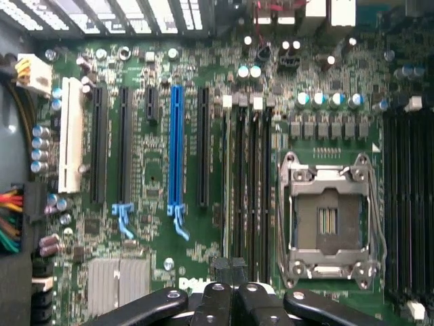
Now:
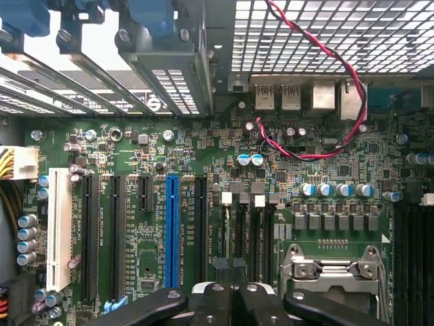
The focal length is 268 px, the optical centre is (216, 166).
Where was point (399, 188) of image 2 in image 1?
[387, 99]
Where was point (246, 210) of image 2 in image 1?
[245, 116]
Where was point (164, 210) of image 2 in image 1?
[169, 122]
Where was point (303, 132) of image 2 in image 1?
[297, 46]
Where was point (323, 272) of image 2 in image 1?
[317, 175]
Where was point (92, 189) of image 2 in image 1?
[102, 100]
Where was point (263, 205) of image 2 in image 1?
[261, 107]
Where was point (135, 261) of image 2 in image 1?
[141, 171]
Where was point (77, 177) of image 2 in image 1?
[88, 89]
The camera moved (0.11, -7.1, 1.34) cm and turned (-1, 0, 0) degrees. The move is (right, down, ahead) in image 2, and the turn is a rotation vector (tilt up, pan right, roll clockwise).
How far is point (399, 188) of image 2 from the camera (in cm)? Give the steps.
Match in image 1: (387, 99)
Lens distortion: small
Without the rotation = (387, 99) rotated by (1, 0, 0) degrees = (388, 94)
Parallax in y = 94 - 188 = -94 px
Pixels from centre = 94 - 166 = -72 px
Depth = (focal length * move down - pixels from centre * move ahead) / parallax = (268 * (-7.1) - (-72) * 1.34) / (-94) = (-1902.8 - (-96.48)) / (-94) = -1806.32 / (-94) = 19.2 cm
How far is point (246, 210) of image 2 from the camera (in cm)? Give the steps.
Match in image 1: (245, 116)
Lens distortion: small
Without the rotation = (245, 116) rotated by (1, 0, 0) degrees = (245, 111)
Parallax in y = 111 - 210 = -99 px
Pixels from centre = 111 - 166 = -55 px
Depth = (focal length * move down - pixels from centre * move ahead) / parallax = (268 * (-7.1) - (-55) * 1.34) / (-99) = (-1902.8 - (-73.7)) / (-99) = -1829.1 / (-99) = 18.5 cm
